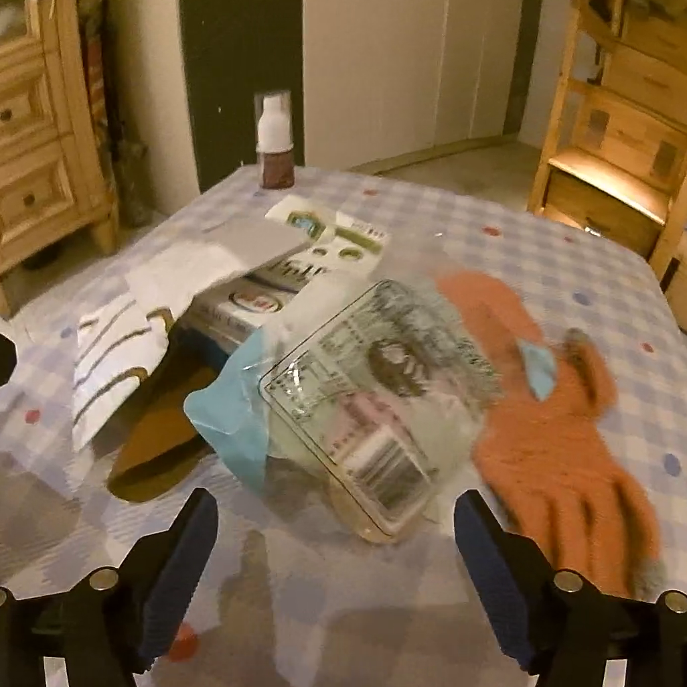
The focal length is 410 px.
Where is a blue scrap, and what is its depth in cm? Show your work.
Position in the image: (230, 420)
Edge pixels: (185, 413), (267, 411)
Span in the image = √((267 − 185)² + (413 − 411)²) = 82 px
Physical span ≈ 2.7 cm
Depth = focal length × physical span / span in the image = 410 × 2.7 / 82 = 13.5 cm
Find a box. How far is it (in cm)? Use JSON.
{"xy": [250, 313], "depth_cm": 15.3}
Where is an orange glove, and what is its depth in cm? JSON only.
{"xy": [551, 407], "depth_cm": 17.2}
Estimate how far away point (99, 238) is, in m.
1.01
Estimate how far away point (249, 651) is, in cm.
11.7
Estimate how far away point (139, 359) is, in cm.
14.7
